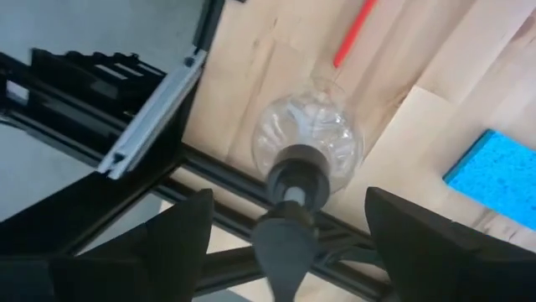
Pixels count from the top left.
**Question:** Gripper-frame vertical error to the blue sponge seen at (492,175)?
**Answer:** Shift 5 centimeters down.

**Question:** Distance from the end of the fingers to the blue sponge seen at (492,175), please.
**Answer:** About 24 centimeters straight-line.

